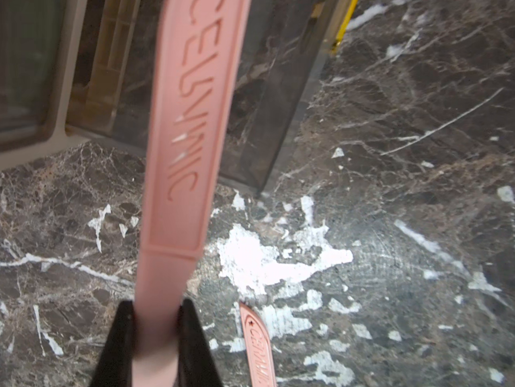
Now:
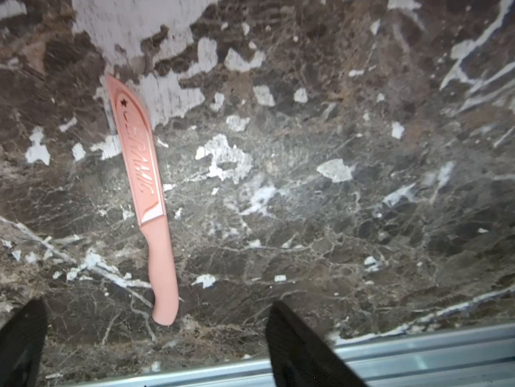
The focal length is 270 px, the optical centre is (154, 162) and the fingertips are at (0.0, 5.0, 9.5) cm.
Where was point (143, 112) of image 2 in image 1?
[265, 331]
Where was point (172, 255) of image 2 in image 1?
out of view
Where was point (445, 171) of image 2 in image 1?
out of view
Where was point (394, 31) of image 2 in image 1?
[478, 303]
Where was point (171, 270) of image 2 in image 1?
out of view
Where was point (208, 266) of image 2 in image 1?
out of view
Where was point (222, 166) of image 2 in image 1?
[326, 373]
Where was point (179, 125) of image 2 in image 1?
[291, 340]
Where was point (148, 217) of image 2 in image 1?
out of view
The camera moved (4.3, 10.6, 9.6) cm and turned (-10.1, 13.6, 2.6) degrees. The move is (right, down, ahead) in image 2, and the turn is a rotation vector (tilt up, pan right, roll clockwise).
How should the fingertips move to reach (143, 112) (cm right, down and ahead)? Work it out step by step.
Same point in image 1: (265, 331)
Lens distortion: small, but non-square pixels can throw off triangulation
Depth: about 14.8 cm
Right of the camera = (x - centre x) * depth / focal length = (143 - 154) * 14.8 / 270 = -0.6 cm
Down from the camera = (y - centre y) * depth / focal length = (112 - 162) * 14.8 / 270 = -2.7 cm
From the fingertips = (right, down, depth) - fingertips = (-0.6, -2.7, 14.8) - (0.0, 5.0, 9.5) = (-0.6, -7.7, 5.3) cm
Between the fingers? no
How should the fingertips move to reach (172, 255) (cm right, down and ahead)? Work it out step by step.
Same point in image 1: out of view, so can't triangulate
Depth: about 18.4 cm
Right of the camera: about 1.3 cm
Down from the camera: about 5.9 cm
From the fingertips = (right, down, depth) - fingertips = (1.3, 5.9, 18.4) - (0.0, 5.0, 9.5) = (1.3, 0.9, 8.9) cm
Between the fingers? no
